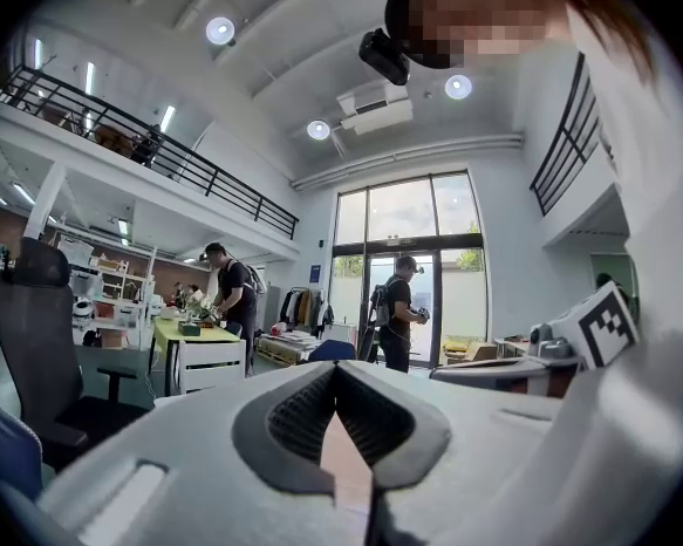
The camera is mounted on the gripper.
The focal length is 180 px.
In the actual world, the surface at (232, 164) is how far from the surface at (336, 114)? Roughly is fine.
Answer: About 287 cm, straight-line.
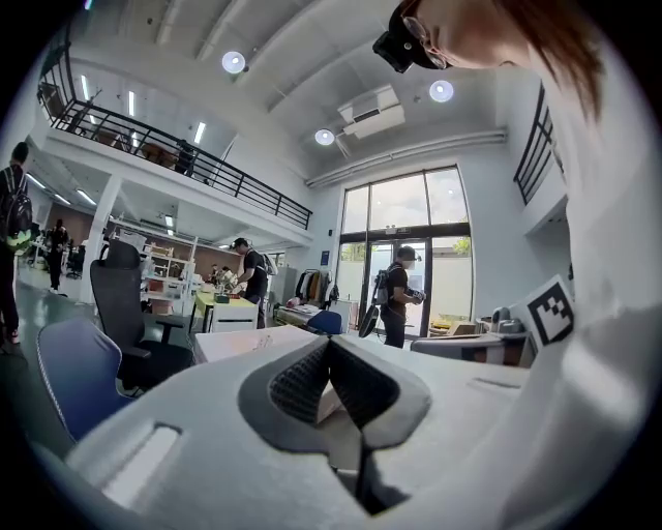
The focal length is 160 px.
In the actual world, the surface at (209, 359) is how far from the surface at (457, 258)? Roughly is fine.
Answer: About 421 cm, straight-line.
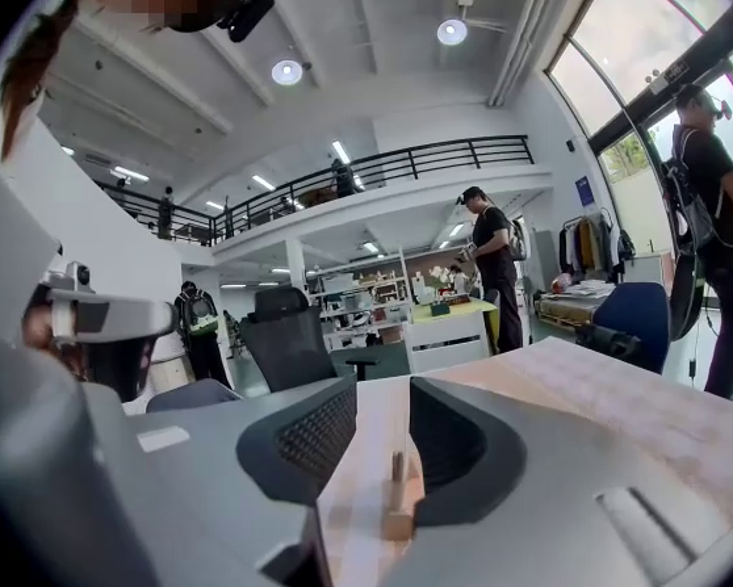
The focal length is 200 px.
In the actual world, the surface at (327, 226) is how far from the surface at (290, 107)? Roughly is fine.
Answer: About 358 cm, straight-line.
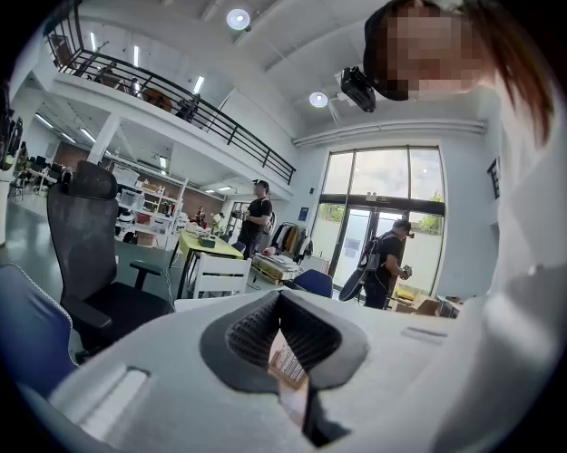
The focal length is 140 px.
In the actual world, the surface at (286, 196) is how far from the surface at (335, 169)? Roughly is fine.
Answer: About 193 cm, straight-line.
